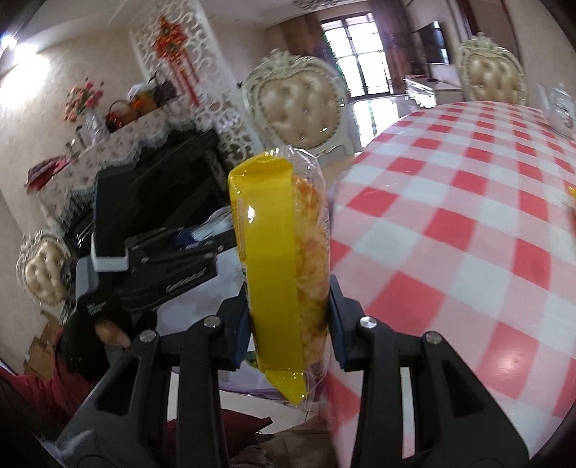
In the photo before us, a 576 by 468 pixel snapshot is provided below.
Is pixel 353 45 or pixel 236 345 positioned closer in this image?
pixel 236 345

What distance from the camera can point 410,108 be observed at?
3069 mm

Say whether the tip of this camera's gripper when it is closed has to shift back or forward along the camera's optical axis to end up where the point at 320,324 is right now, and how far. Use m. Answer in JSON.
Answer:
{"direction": "back", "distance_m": 0.035}

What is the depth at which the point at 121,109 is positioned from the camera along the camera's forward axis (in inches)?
46.78

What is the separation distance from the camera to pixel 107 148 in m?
1.076

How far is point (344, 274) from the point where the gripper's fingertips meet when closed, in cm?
8.9

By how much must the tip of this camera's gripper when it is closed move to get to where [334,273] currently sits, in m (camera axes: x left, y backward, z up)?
(-0.041, -0.079, -0.010)

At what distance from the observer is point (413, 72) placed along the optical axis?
3386 millimetres

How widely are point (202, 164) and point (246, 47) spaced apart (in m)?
3.221

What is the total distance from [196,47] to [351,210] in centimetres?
201.4

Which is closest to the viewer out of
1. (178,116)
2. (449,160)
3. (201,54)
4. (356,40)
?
(449,160)

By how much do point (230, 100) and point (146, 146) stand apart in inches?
30.61

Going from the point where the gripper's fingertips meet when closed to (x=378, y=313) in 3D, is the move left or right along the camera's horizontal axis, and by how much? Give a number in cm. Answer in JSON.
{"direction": "right", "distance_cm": 6.9}

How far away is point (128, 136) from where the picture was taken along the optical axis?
123.2cm

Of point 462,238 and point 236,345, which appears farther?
point 462,238

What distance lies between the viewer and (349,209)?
0.903ft

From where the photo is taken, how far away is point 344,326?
0.076 metres

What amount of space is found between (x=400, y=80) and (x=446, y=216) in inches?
205.74

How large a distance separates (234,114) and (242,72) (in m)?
2.474

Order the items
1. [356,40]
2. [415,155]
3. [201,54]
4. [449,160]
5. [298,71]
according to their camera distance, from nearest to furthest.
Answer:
[449,160] < [415,155] < [298,71] < [201,54] < [356,40]

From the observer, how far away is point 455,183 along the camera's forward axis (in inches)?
9.44

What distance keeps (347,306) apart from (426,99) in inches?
138.11

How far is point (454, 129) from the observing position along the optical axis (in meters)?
0.367

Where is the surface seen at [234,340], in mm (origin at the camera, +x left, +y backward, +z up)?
(20, -71, -42)

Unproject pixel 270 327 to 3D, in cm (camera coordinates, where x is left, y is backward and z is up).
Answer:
(0.9, -8.9, -4.4)

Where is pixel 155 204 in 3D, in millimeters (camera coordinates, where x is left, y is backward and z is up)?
(953, -1365, 153)

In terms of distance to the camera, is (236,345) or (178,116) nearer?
(236,345)
